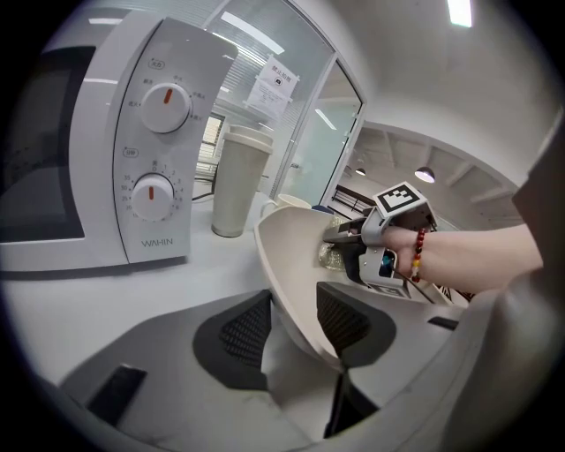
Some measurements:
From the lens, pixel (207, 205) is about 12.1 inches away.
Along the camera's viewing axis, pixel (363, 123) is 64.3 inches out.
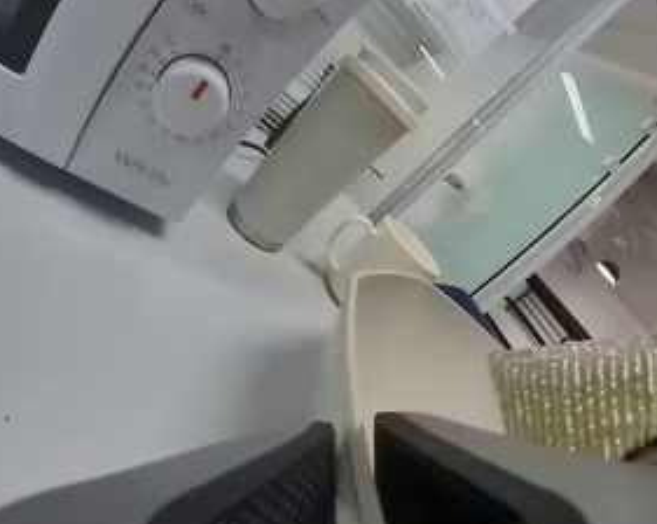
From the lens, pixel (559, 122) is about 57.9 inches away.
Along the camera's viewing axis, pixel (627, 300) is 136.9 inches out.
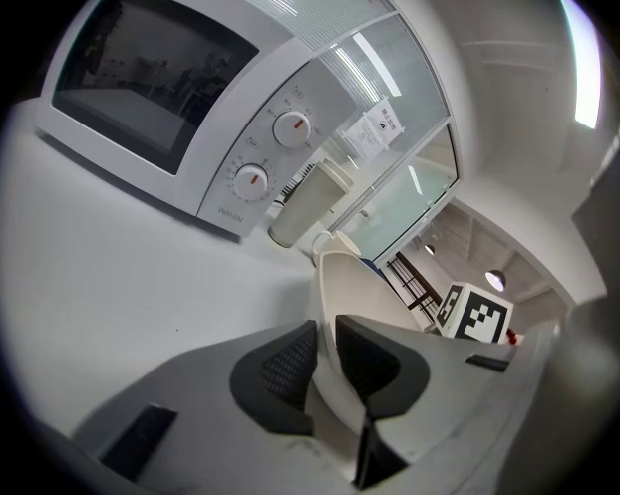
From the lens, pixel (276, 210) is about 16.7 inches away.
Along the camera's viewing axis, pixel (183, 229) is 6.4 inches out.
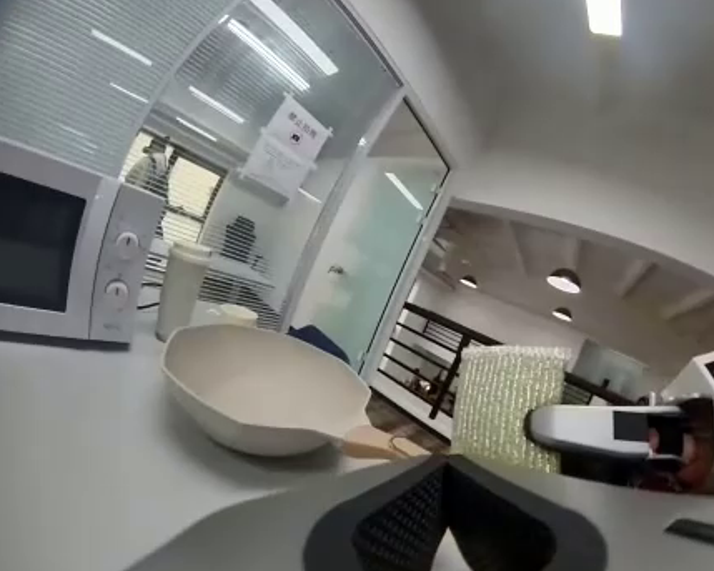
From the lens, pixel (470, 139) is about 89.3 inches away.
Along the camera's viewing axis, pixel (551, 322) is 149.2 inches out.
